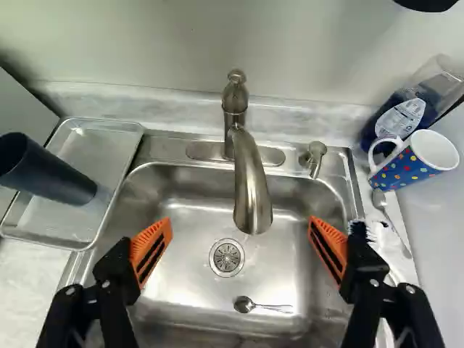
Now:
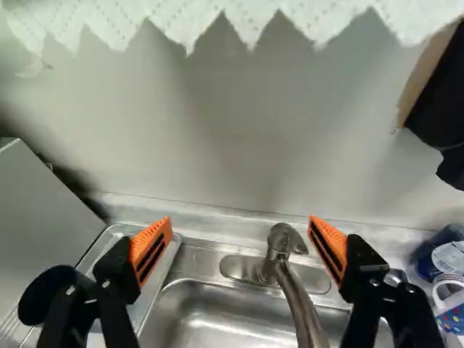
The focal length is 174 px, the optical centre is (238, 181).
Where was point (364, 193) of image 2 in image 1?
[321, 57]
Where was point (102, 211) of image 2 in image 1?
[52, 105]
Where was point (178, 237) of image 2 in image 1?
[140, 127]
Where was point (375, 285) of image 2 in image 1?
on the gripper
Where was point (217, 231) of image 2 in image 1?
[180, 119]
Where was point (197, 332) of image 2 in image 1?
[175, 210]
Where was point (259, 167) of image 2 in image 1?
[210, 21]
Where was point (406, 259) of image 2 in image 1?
[354, 138]
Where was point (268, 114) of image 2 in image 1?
out of view
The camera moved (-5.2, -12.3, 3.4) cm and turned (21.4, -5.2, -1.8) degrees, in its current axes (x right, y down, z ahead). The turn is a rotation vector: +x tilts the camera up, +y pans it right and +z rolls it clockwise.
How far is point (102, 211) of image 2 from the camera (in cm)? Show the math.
Match in image 1: (52, 105)
Lens distortion: too large to triangulate
Depth by eye ≈ 52.2 cm
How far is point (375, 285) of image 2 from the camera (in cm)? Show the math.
Match in image 1: it moves with the camera, so can't triangulate
Depth by eye ≈ 10.2 cm
